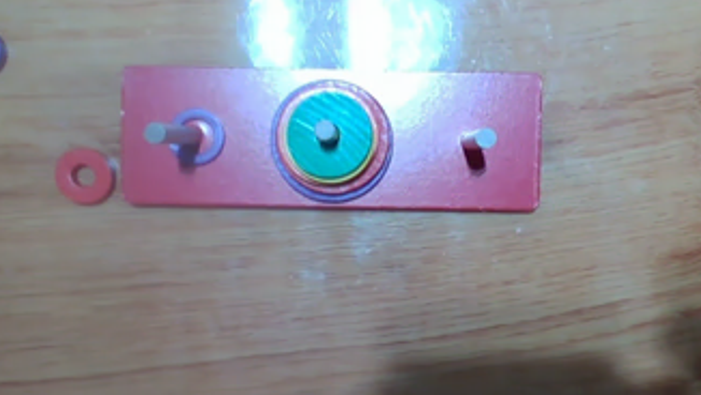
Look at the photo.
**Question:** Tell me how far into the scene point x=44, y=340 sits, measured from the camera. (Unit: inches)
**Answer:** around 17.0 inches

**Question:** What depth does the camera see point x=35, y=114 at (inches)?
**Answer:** around 16.9 inches

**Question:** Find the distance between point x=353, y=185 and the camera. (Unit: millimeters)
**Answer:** around 401 millimeters

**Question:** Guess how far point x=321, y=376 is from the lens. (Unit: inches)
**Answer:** around 16.9 inches

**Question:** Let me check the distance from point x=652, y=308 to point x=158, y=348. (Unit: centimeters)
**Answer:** around 21.8 centimeters

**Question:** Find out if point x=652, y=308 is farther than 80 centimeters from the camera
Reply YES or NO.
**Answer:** NO

